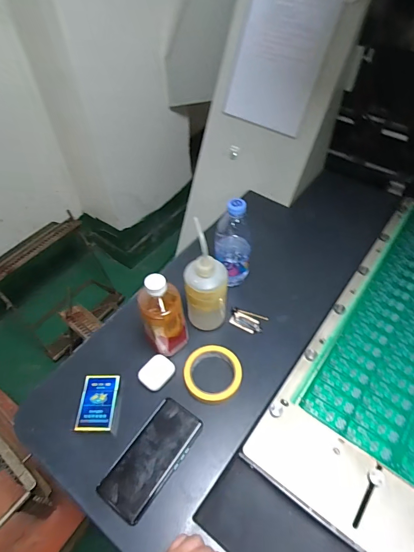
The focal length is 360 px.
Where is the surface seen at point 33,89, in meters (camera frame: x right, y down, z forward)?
(-0.618, -0.663, 1.264)

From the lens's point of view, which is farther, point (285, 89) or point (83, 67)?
point (83, 67)

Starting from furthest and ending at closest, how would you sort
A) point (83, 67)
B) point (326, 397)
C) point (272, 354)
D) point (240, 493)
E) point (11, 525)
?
point (83, 67), point (11, 525), point (272, 354), point (326, 397), point (240, 493)

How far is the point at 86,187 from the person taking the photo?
4.989ft

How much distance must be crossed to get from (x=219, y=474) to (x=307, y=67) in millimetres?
823

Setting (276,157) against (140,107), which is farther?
(140,107)

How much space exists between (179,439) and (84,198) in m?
1.29

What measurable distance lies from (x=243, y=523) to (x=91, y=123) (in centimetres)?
133.4

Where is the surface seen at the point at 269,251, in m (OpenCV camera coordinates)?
(0.147, -0.057, 0.833)

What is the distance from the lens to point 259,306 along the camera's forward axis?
722 mm

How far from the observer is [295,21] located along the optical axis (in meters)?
0.78

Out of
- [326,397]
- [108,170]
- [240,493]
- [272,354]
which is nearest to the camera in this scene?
[240,493]

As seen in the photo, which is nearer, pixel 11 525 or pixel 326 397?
pixel 326 397

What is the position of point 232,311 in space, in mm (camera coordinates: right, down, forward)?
(51, 70, 703)

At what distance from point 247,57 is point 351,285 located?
1.943 feet

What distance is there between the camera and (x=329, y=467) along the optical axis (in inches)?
20.70

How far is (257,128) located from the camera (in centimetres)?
89.7

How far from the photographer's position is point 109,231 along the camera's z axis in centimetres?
168.4

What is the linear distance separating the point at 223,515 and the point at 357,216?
0.70 meters

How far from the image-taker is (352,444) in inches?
21.21

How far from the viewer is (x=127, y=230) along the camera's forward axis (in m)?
1.69

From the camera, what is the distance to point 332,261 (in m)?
0.78

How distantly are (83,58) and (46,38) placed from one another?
129mm
